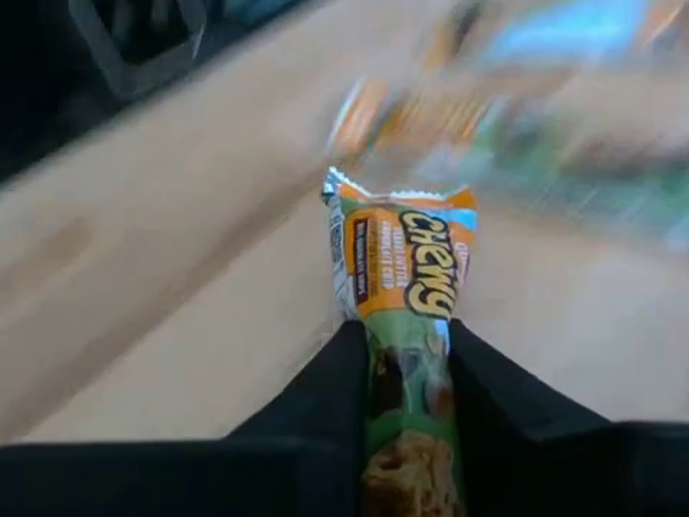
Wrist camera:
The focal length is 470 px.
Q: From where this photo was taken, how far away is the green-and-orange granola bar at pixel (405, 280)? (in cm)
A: 9.8
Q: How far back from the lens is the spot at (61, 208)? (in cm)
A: 17.2
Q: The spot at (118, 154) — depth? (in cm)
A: 18.8
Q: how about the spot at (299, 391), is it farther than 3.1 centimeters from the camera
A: yes
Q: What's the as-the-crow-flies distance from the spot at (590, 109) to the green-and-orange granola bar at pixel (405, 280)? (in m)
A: 0.137
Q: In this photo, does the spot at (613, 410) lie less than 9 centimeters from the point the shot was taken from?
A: no
